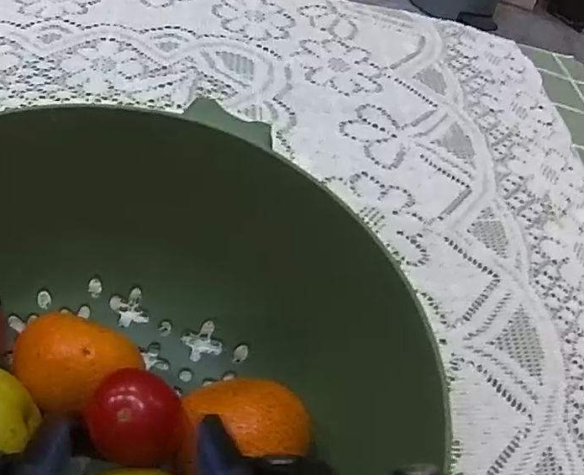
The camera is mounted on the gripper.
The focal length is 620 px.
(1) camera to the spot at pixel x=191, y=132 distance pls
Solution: ~21.1 centimeters
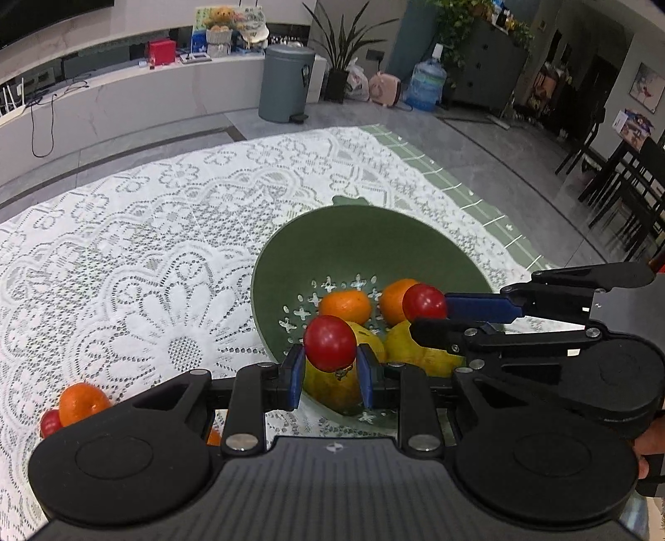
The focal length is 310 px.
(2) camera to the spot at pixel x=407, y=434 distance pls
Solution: ~6.5 centimeters
